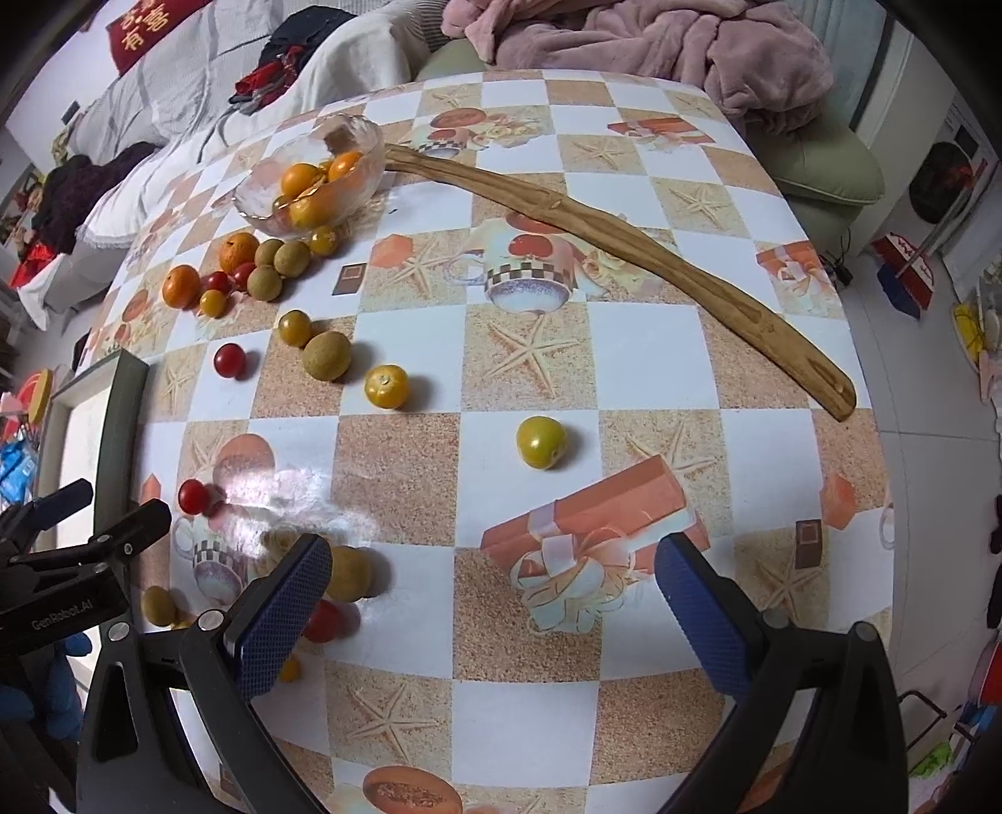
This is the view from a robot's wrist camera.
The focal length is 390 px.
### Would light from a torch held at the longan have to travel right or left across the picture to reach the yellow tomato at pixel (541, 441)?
Right.

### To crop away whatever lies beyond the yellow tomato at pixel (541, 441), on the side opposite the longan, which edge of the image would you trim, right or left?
Right.

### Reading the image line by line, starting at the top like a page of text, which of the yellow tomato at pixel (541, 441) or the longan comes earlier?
The yellow tomato.

